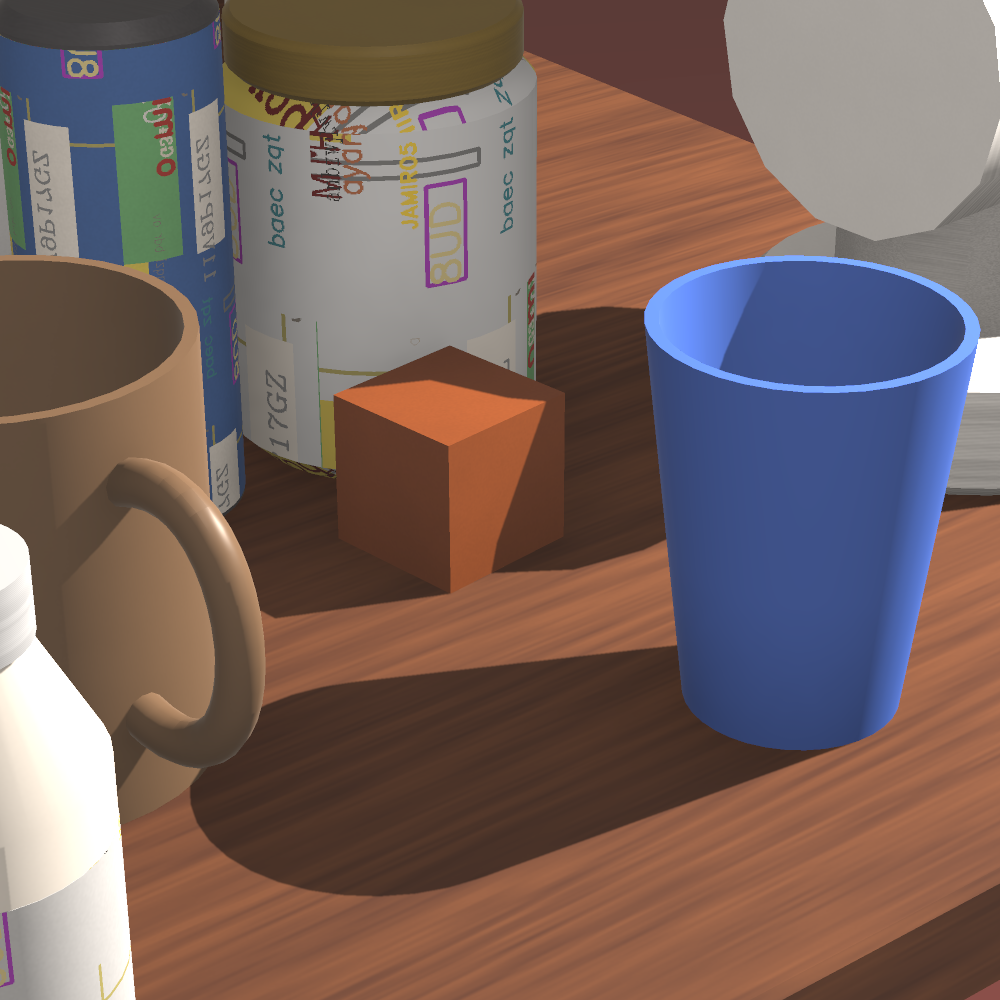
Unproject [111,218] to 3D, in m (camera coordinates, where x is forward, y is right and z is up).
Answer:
(0.610, -0.090, 0.065)

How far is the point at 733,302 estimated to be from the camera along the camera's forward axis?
58.0 cm

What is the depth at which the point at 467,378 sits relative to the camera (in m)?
0.647

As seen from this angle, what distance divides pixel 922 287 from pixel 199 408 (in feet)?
0.517

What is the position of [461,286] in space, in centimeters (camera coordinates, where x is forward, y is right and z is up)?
(65.9, -1.0, 5.3)

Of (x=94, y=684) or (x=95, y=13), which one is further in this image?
(x=95, y=13)

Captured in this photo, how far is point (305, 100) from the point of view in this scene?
0.638m

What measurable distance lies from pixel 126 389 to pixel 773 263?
0.499ft

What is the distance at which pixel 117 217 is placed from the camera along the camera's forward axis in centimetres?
61.0

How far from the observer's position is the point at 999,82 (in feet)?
2.017

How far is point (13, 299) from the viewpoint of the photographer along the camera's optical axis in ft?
1.879

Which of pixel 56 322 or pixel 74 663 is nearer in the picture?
pixel 74 663

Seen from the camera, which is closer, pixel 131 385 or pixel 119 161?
pixel 131 385

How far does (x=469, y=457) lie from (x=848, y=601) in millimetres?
111

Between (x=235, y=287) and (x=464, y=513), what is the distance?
9.6cm

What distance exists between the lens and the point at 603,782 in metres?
0.563

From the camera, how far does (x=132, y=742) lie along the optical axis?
54.3 cm

